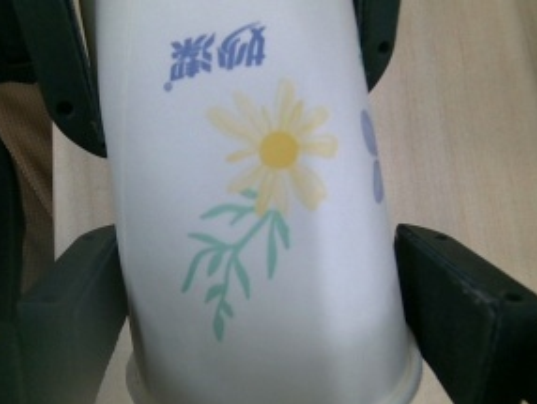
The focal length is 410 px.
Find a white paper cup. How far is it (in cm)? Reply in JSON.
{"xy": [276, 363], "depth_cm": 5.6}
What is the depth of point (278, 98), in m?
0.06
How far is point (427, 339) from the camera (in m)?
0.07
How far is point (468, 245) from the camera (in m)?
0.14
